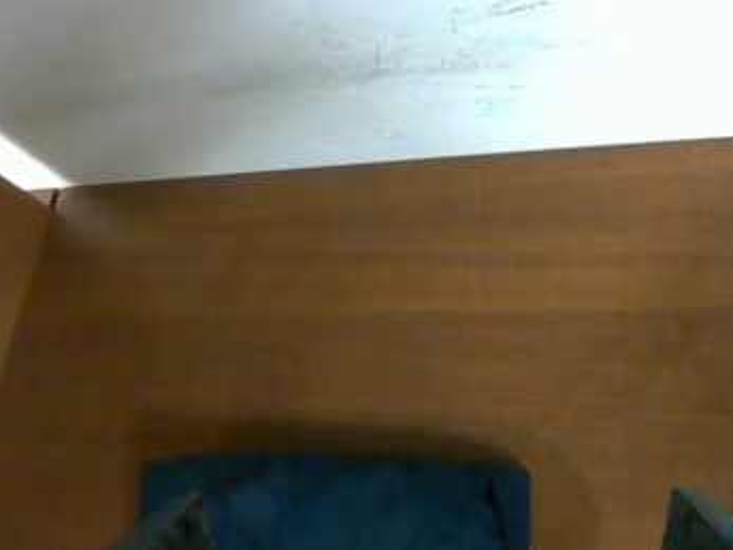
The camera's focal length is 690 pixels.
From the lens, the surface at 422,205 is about sixty-two centimetres away.
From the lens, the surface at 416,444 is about fifty-three centimetres away.
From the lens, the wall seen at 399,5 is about forty-six centimetres away.
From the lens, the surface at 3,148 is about seventy-one centimetres away.
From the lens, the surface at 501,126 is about fifty-eight centimetres away.
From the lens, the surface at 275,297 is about sixty-three centimetres away.
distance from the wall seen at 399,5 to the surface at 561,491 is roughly thirty-six centimetres
